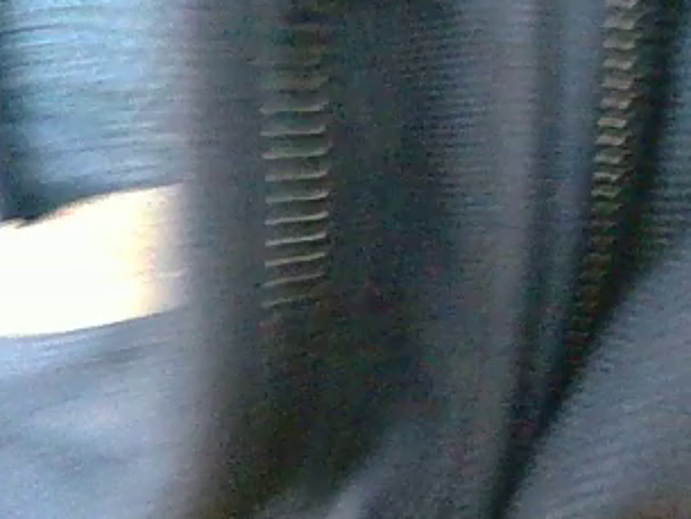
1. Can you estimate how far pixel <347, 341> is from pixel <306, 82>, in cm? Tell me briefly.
Straight-line distance, pixel <306, 82> to pixel <347, 341>: 2.4 cm.
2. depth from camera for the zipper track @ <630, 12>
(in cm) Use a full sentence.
The depth of the zipper track @ <630, 12> is 7.2 cm.
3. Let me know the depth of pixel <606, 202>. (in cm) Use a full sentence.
Pixel <606, 202> is at a depth of 7.6 cm.
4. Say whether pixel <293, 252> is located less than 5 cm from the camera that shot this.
no
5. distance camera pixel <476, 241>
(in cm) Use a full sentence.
Seen from the camera, pixel <476, 241> lies at a depth of 7.8 cm.
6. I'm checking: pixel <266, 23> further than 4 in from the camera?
no
